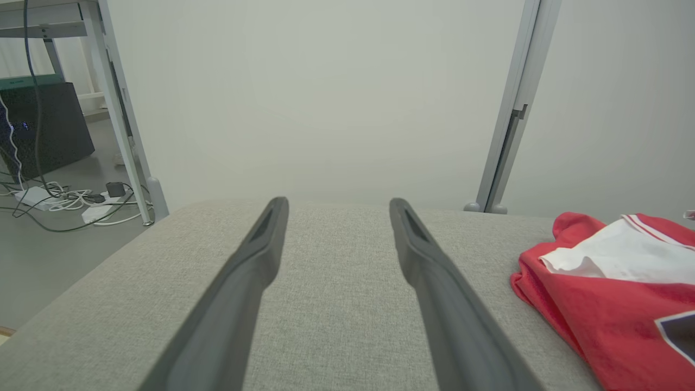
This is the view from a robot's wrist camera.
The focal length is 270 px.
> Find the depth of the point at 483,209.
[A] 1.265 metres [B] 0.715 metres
B
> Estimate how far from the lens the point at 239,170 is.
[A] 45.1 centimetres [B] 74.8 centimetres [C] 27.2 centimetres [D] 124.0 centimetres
B
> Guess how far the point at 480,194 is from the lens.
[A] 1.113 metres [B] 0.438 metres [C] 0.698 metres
C
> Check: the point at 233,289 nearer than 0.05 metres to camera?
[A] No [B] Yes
A
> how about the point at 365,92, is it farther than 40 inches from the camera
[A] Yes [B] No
B
